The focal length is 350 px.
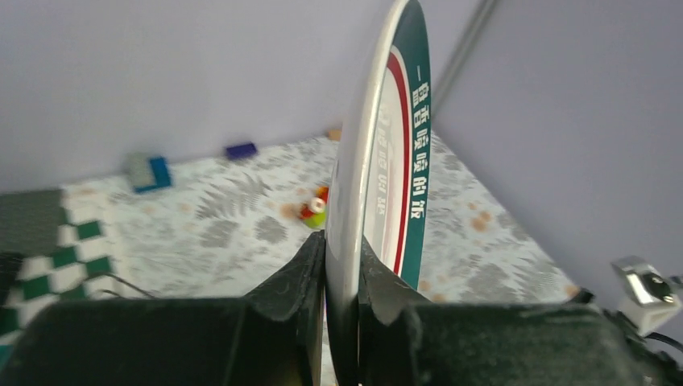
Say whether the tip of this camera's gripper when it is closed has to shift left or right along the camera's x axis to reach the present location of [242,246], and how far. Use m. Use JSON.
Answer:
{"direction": "left", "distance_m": 0.174}

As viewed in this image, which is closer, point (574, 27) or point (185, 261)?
point (185, 261)

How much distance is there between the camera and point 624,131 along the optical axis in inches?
24.98

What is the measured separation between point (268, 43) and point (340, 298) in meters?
0.585

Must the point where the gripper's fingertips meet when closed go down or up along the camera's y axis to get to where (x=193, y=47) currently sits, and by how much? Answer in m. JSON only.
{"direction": "up", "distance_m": 0.249}

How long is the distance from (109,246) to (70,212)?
0.313ft

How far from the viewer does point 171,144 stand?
650mm

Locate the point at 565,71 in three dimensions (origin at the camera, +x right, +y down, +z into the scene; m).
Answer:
(0.448, -0.251, 0.689)

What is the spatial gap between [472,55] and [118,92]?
29.87 inches

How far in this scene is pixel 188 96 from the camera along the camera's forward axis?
0.589 meters

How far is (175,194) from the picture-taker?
640 millimetres

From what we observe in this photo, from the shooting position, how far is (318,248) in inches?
4.70

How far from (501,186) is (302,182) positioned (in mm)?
504

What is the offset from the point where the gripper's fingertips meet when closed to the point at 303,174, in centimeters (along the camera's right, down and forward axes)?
(-8.4, -6.8, 60.3)

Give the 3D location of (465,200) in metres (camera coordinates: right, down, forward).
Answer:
(0.295, 0.010, 0.830)

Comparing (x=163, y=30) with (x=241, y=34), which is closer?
(x=163, y=30)

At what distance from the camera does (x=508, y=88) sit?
0.795 meters

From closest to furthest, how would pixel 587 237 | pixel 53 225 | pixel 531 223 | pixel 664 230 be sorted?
pixel 53 225 → pixel 664 230 → pixel 587 237 → pixel 531 223

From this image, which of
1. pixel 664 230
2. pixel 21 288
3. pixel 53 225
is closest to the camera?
pixel 21 288

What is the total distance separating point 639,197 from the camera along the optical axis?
64.2cm

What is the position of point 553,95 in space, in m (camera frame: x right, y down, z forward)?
(0.442, -0.213, 0.720)

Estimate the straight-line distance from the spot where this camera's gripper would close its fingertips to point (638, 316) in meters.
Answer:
0.350

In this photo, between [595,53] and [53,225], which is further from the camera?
[595,53]

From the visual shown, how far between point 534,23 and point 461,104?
244mm

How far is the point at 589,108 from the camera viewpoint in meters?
0.672

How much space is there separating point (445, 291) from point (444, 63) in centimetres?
57.1

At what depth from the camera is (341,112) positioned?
2.712 ft
